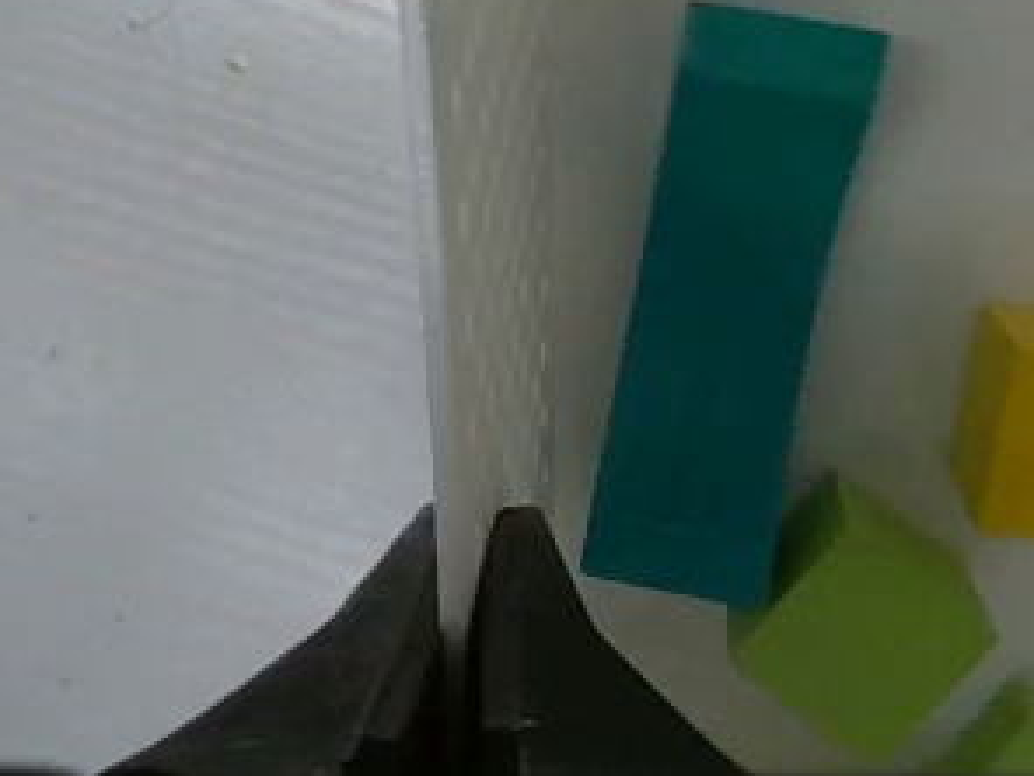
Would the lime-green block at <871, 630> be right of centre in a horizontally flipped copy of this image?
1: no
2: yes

1

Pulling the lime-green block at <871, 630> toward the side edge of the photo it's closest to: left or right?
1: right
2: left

1

